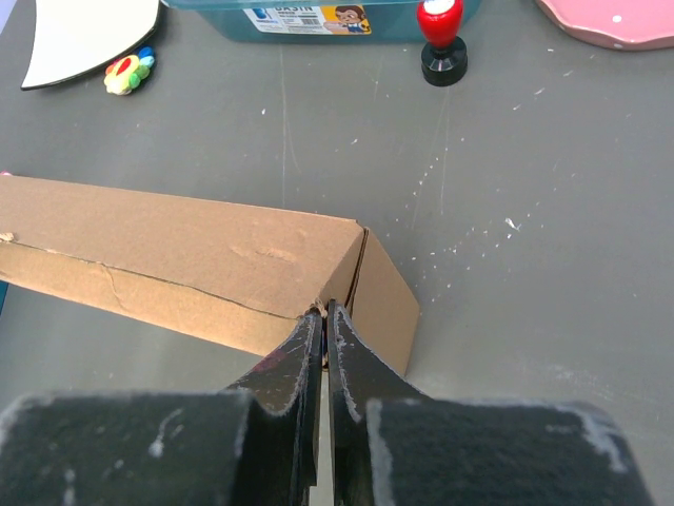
### Once the photo is flipped top to bottom, which side of the frame holds the box at (223, 273), right or left?
left

### The box at (223, 273) lands on which side, right or left, if the image is flipped top-to-bottom?
left

